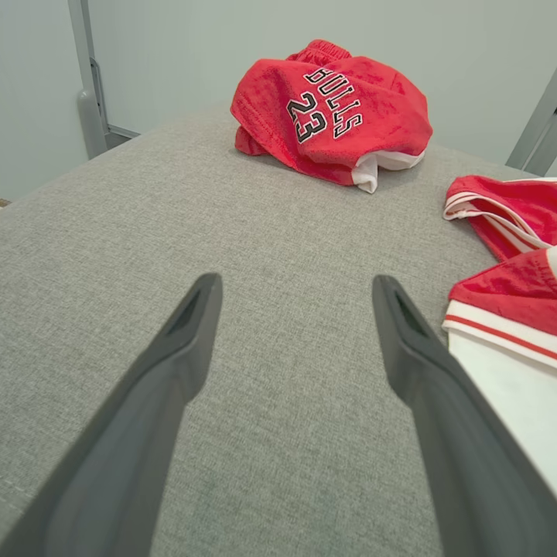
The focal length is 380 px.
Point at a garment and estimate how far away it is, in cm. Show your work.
Pixel: (328, 109)
Edges: (240, 82), (426, 145)
Span in pixels = √((426 − 240)² + (145 − 82)²) = 196 px
True span ≈ 16.9 cm
Distance = focal length × true span / span in pixels = 380 × 16.9 / 196 = 32.8 cm
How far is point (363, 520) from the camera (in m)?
0.157
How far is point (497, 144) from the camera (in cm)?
70.8
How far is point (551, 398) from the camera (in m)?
0.186
